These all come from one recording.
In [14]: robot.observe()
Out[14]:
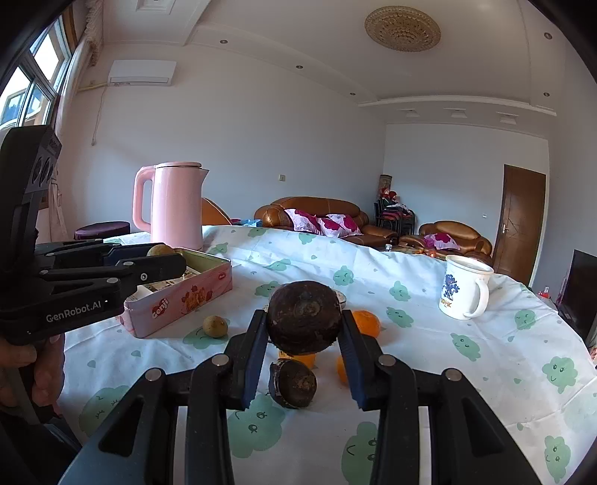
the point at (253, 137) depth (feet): 8.6
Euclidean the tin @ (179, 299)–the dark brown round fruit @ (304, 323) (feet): 0.7
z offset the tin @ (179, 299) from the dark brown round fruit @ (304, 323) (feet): 0.5
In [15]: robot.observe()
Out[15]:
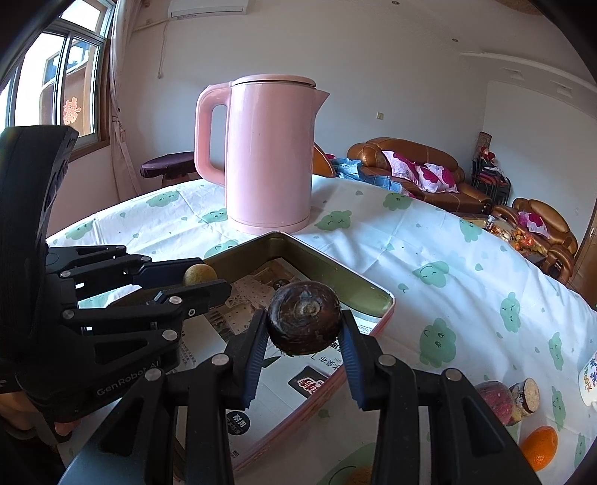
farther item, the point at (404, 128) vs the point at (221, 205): point at (404, 128)
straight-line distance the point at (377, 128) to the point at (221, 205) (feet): 8.9
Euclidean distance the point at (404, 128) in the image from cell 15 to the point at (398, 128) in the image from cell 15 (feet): 0.4
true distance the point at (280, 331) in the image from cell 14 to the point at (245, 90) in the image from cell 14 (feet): 10.5
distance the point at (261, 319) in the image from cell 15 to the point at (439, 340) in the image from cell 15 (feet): 0.6
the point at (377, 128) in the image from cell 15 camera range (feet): 7.9
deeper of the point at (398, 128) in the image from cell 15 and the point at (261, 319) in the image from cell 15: point at (398, 128) in the image from cell 15
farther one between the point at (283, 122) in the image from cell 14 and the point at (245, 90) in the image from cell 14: point at (283, 122) in the image from cell 14
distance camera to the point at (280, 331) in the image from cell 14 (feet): 0.3
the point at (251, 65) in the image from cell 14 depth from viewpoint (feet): 7.3
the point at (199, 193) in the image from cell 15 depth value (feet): 1.3
